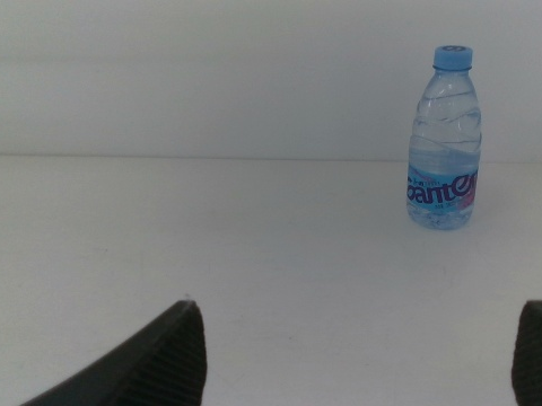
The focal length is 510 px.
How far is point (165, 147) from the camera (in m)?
0.663
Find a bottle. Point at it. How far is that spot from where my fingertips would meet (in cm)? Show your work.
Where the fingertips would meet: at (361, 338), depth ≈ 11.9 cm
Bottle: at (444, 146), depth ≈ 44.6 cm
Forward = object depth - fingertip depth = 44.6 - 11.9 = 32.7 cm
Right of the fingertips ≈ 9.1 cm
Down from the fingertips ≈ -8.1 cm
Total distance = √(forward² + right² + down²) = √(32.7² + 9.1² + (-8.1)²) = 34.9 cm
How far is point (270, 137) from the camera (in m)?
0.642
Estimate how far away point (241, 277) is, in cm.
43.0
